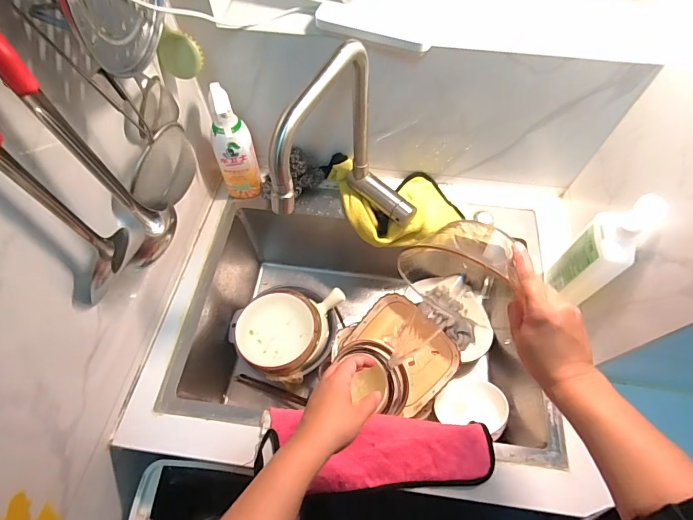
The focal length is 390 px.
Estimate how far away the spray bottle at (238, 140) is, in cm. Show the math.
Edge pixels: (215, 82), (246, 199)
Physical size: about 21.0 cm
Size in pixels = sqrt((246 - 215)^2 + (199 - 82)^2) = 121 px
Depth = focal length * physical size / size in pixels = 390 * 21.0 / 121 = 67.7 cm
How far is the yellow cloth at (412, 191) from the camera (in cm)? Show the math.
Edge pixels: (343, 210), (460, 211)
Physical size: about 22.6 cm
Size in pixels = sqrt((460 - 343)^2 + (211 - 210)^2) = 117 px
Depth = focal length * physical size / size in pixels = 390 * 22.6 / 117 = 75.3 cm
